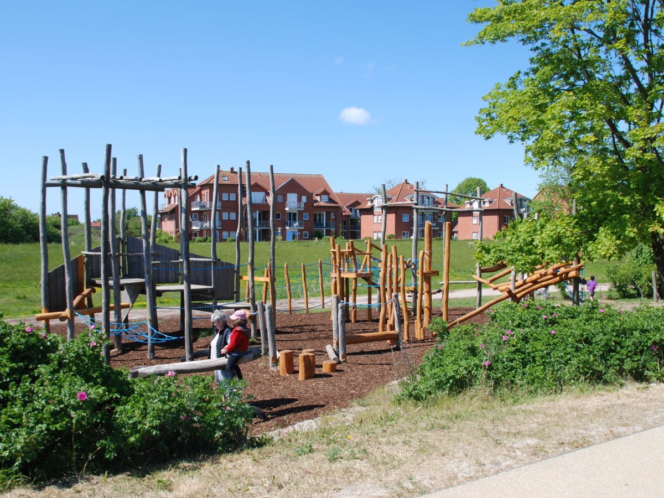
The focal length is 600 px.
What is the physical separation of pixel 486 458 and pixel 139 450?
3269 millimetres

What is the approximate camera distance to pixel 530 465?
5148mm

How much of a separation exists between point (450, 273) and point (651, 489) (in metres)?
30.9

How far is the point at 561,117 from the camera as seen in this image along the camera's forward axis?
11.4m

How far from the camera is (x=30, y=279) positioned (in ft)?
107

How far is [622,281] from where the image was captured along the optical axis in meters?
24.4

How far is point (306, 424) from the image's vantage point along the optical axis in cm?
723

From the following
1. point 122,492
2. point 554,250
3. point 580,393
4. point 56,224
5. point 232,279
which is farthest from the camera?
point 56,224

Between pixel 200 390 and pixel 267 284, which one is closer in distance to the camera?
pixel 200 390

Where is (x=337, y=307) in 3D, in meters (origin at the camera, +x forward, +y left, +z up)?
(10.93, -0.10, -1.07)

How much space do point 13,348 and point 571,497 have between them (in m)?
5.26

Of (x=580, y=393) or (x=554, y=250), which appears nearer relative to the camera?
(x=580, y=393)

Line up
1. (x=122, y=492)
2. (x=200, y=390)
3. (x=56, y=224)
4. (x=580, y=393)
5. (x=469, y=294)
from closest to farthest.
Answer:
(x=122, y=492) → (x=200, y=390) → (x=580, y=393) → (x=469, y=294) → (x=56, y=224)

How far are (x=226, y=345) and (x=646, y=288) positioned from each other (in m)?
20.9

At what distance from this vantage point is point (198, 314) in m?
19.1

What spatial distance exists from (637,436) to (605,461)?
865 millimetres

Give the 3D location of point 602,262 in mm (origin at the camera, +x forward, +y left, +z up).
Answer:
(41812, -18990, -914)

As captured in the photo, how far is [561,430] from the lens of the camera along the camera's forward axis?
604 centimetres

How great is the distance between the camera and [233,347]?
27.1 feet

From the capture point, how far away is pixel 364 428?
6469 millimetres

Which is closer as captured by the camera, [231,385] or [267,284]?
[231,385]

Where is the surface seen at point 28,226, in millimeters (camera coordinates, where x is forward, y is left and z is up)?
(59844, 30518, 2253)

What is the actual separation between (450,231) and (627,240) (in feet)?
12.7
